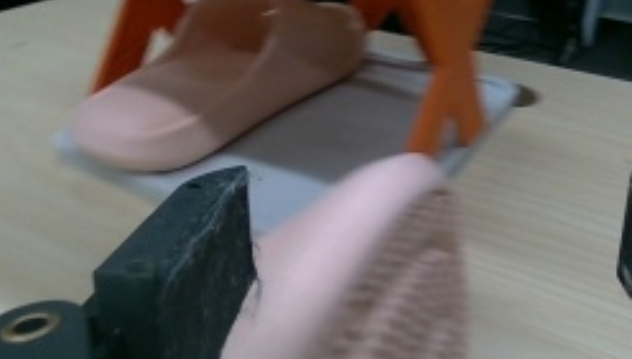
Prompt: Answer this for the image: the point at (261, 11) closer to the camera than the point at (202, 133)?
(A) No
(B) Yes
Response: (A) No

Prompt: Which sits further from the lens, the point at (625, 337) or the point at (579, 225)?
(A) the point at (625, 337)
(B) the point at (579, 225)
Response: (B) the point at (579, 225)

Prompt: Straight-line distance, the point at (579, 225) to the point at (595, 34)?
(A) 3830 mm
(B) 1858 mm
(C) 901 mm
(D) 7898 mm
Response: (B) 1858 mm

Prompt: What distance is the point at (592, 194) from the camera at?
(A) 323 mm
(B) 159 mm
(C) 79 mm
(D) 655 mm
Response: (A) 323 mm

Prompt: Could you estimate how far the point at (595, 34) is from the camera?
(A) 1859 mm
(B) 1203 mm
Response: (A) 1859 mm

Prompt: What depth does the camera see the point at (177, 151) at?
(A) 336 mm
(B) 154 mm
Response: (A) 336 mm

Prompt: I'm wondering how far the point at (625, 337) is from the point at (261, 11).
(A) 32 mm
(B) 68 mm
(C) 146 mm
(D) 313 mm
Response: (D) 313 mm

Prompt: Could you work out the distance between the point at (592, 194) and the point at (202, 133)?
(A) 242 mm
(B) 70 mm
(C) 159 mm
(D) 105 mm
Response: (A) 242 mm

